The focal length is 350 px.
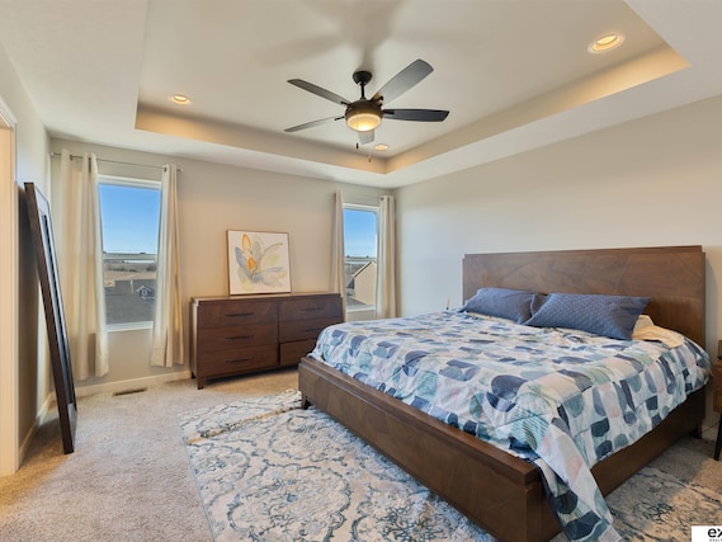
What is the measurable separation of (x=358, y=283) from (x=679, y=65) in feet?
12.8

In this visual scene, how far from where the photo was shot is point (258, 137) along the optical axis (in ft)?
11.9

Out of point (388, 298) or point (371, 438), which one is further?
point (388, 298)

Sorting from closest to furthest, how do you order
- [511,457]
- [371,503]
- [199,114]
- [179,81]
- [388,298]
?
[511,457], [371,503], [179,81], [199,114], [388,298]

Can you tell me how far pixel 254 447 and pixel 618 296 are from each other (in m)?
3.05

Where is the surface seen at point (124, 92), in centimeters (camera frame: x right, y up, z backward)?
(-166, 126, -239)

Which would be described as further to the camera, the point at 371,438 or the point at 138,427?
the point at 138,427

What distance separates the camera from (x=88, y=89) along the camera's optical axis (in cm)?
232

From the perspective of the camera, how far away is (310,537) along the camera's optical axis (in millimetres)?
1596

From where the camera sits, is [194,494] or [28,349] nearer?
[194,494]

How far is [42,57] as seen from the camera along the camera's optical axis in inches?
77.0

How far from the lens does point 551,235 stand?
11.9 feet

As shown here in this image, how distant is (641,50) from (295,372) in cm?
408

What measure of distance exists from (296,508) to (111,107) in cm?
304

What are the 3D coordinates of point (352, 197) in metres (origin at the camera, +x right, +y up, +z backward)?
(-0.14, 1.08, -5.09)

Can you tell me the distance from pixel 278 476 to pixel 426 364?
110 centimetres

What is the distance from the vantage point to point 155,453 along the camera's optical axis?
7.44 feet

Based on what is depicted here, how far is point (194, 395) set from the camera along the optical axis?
3.30m

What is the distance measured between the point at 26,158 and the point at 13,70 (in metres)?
0.59

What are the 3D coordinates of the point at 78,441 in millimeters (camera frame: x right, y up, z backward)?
(-2008, -1206, -2388)

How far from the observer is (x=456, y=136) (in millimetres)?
3693

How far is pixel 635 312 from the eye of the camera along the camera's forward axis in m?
2.65

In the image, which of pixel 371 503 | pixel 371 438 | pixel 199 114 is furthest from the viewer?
pixel 199 114
